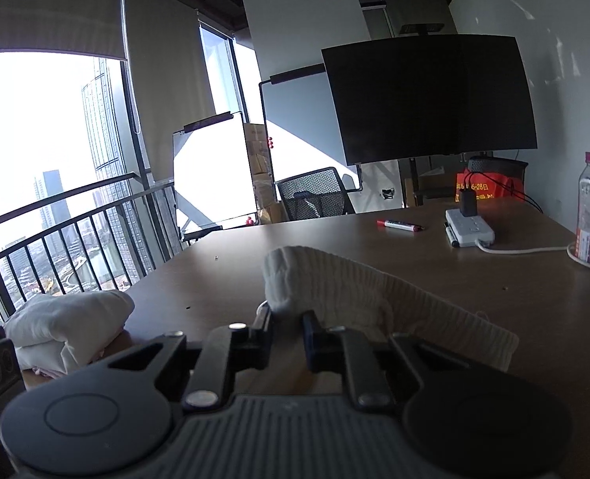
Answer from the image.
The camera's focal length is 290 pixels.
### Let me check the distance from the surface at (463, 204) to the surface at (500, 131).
approximately 1.41 m

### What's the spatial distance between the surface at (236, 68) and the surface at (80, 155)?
approximately 2.83 m

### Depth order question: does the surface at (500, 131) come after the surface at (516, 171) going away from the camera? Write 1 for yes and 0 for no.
1

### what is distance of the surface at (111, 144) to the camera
approximately 2.03 m

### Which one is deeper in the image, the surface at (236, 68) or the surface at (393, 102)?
the surface at (236, 68)

